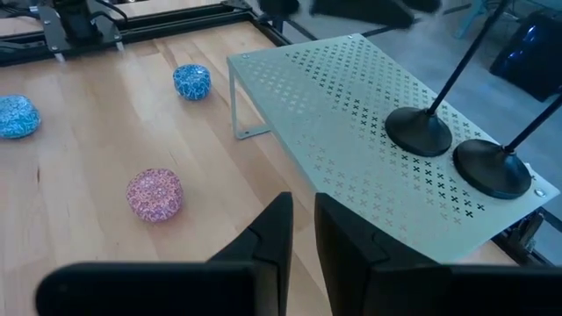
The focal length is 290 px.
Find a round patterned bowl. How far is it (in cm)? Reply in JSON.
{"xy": [154, 192], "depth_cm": 33.5}
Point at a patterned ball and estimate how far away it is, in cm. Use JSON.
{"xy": [20, 118], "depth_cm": 39.7}
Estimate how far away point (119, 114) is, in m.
0.46
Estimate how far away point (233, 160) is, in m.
0.43
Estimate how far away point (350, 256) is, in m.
0.07
